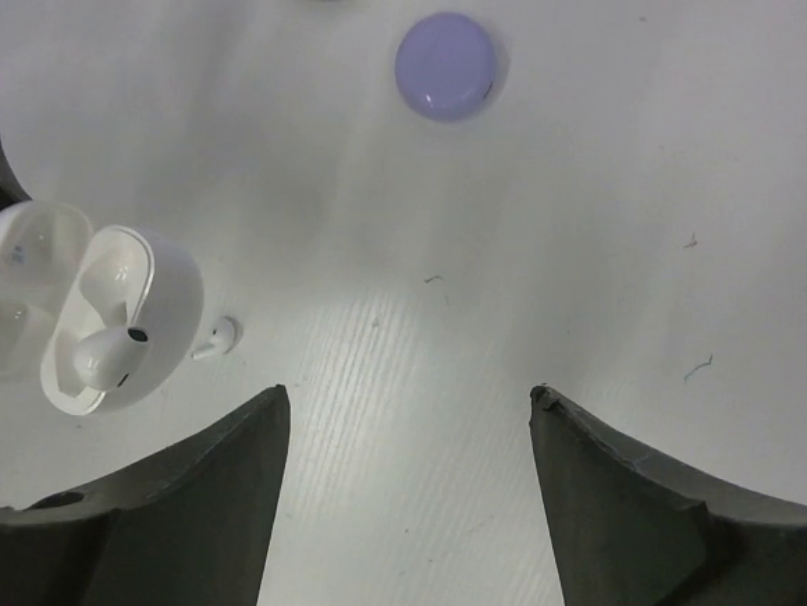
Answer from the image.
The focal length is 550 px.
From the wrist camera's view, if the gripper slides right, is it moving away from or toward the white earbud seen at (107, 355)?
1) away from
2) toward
1
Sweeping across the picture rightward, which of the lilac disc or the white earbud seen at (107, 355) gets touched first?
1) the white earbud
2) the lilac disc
1
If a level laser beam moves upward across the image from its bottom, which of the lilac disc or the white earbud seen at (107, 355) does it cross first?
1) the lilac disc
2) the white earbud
2
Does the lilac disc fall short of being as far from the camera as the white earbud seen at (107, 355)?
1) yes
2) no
2
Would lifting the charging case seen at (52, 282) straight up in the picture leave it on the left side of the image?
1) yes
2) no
1
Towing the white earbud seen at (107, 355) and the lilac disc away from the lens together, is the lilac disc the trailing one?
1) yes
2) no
2
